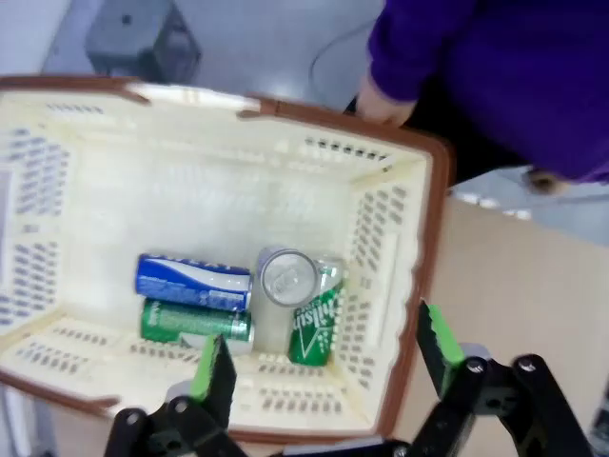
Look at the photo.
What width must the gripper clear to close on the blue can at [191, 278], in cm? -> The blue can at [191, 278]: about 4.9 cm.
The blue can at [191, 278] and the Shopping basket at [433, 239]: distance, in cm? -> Roughly 25.1 cm in a straight line.
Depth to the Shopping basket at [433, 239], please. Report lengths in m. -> 0.240 m, roughly.
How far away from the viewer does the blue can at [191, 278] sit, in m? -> Close to 0.359 m.
